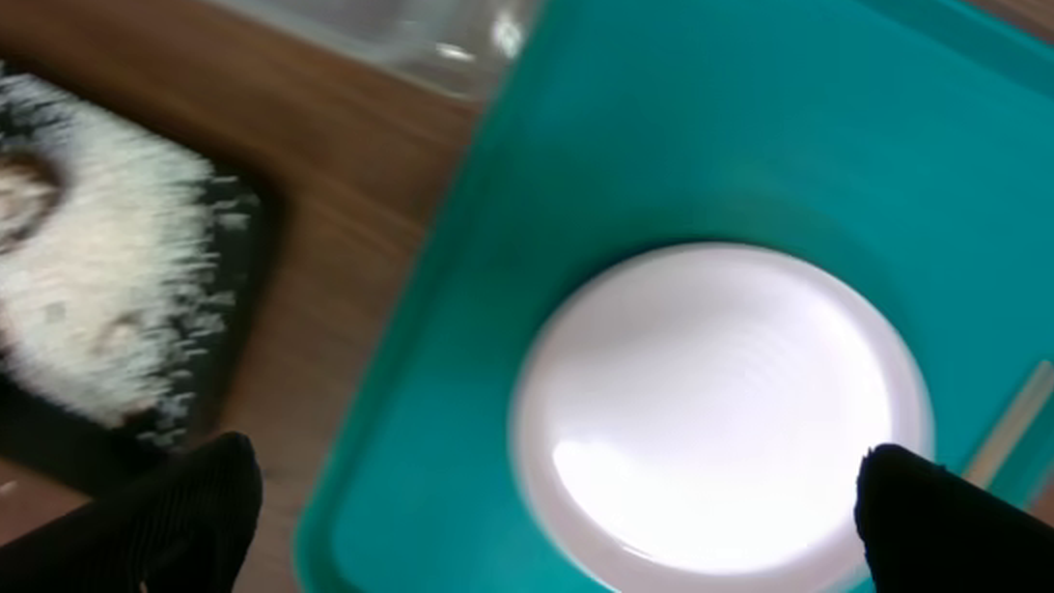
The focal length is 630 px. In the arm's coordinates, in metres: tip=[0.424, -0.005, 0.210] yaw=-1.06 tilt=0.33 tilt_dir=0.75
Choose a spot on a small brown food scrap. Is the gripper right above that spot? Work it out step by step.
Small brown food scrap: pixel (0, 209)
Going straight down, the gripper lands at: (594, 256)
Offset right in the image ≈ -0.296 m
Offset up in the image ≈ 0.020 m
Image right, in the arm's axes = (cos(yaw), sin(yaw)) = (cos(-1.06), sin(-1.06)) = (0.489, -0.872)
Image up, in the arm's axes = (-sin(yaw), cos(yaw)) = (0.872, 0.489)
Move = offset right × image right + offset up × image up = -0.296 × (0.489, -0.872) + 0.020 × (0.872, 0.489) = (-0.127, 0.268) m
Target = tip + move = (0.424, -0.005) + (-0.127, 0.268) = (0.297, 0.263) m
Length of the move = √((-0.127)² + 0.268²) = 0.297 m
Lined up (within 0.02 m)? 0.297 ≥ 0.02, so no
